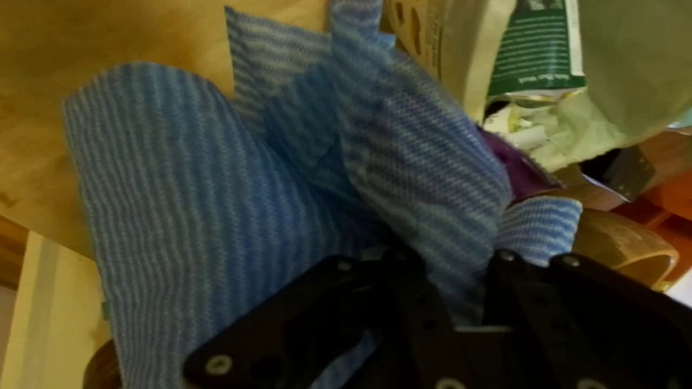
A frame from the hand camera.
Determine whether the green-and-white printed label seen at <541, 46> is positioned at a distance of less than 50 centimeters from the camera. Return JSON.
Answer: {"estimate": true}
Determine whether the surface at <34, 141> is positioned at a distance of less than 100 centimeters from the camera. Return JSON.
Answer: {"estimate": true}
Determine whether the surface at <22, 65> is positioned at a distance of less than 10 centimeters from the camera. Return JSON.
Answer: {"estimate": false}
Determine whether the surface at <453, 75> is positioned at a distance of less than 59 centimeters from the camera. Return JSON.
Answer: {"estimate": true}
Determine whether the surface at <595, 58> is positioned at a distance of less than 16 centimeters from the camera. Return JSON.
Answer: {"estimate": false}
Determine whether the surface at <17, 64> is positioned at a distance of less than 10 centimeters from the camera. Return JSON.
Answer: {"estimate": false}
how far apart the surface at <586, 201> and the green-and-white printed label seen at <541, 46>
(Unit: centimetres) A rough figure will do. Return JSON.
Answer: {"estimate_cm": 29}
Which one is farther, camera-wise: the surface at <586, 201> or the surface at <420, 185>? Return JSON.
Answer: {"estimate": "surface at <586, 201>"}
